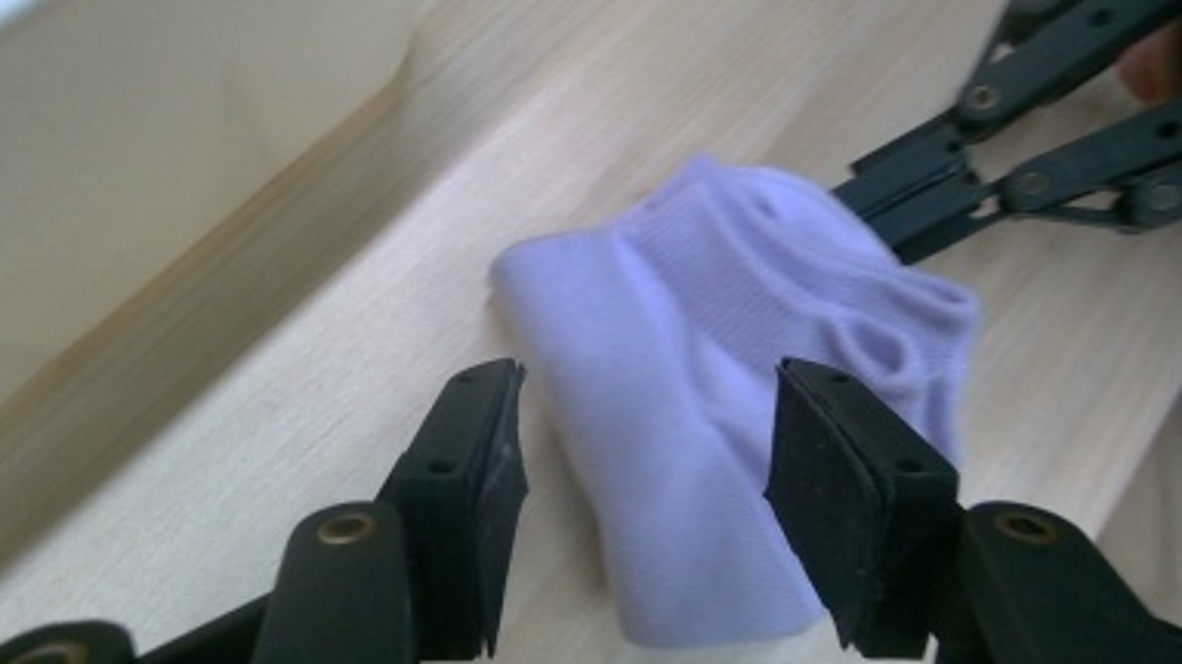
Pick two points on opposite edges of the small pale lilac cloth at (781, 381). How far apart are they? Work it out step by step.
Real size ≈ 8.8 cm
Opposite edges: (572, 462), (975, 307)
Size in the image = sqrt((975 - 572)^2 + (462 - 307)^2) = 432 px
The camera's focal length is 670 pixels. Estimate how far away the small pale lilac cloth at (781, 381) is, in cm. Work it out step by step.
Distance = focal length * real size / size in the image = 670 * 8.8 / 432 = 13.6 cm
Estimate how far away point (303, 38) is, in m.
0.119
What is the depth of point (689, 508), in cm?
12.2
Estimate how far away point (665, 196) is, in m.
0.151
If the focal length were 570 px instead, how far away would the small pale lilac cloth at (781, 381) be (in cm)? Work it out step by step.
Distance = focal length * real size / size in the image = 570 * 8.8 / 432 = 11.6 cm
